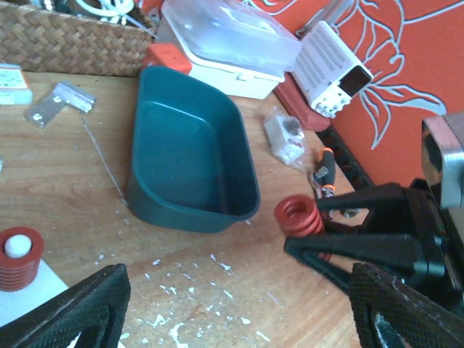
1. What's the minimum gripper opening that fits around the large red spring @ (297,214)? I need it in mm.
29 mm
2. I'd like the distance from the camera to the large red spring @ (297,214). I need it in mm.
206 mm
